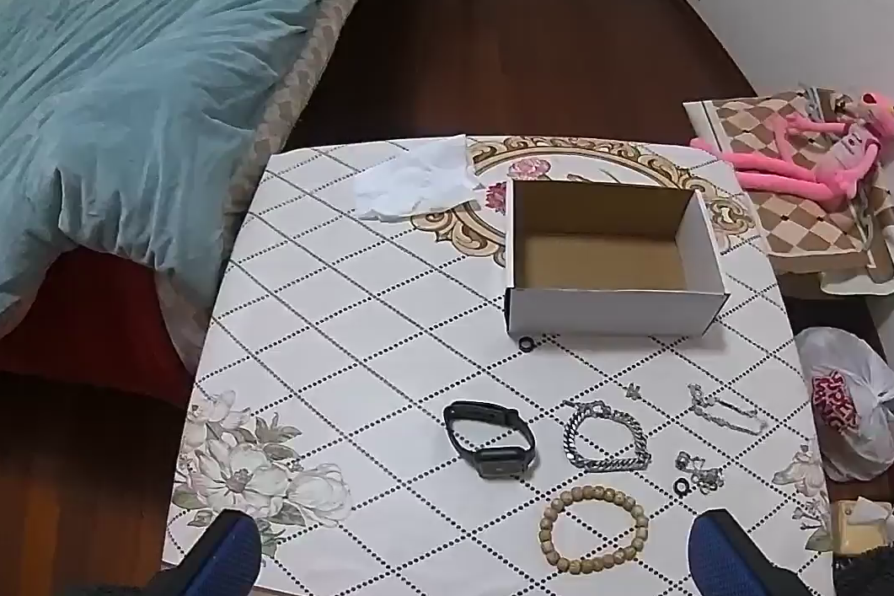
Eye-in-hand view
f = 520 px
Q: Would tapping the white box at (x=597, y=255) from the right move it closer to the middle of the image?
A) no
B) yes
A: B
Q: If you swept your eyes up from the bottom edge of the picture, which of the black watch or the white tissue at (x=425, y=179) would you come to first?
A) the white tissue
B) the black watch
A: B
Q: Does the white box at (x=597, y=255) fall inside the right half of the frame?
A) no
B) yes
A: B
